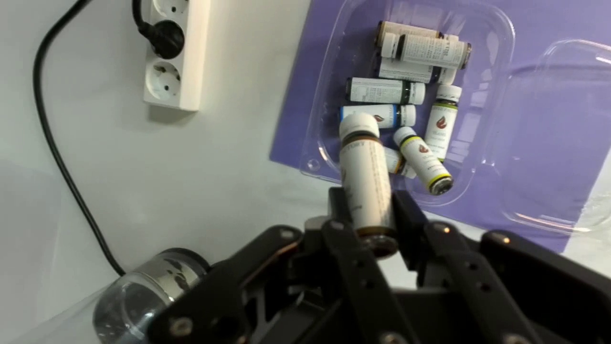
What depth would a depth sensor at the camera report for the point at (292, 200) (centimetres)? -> It's roughly 40.9 cm from the lens.
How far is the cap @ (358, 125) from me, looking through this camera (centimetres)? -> It's roughly 20.3 cm from the lens.
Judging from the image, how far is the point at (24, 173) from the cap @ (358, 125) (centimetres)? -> The distance is about 48.6 cm.
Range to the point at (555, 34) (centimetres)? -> 34.1 cm or so.
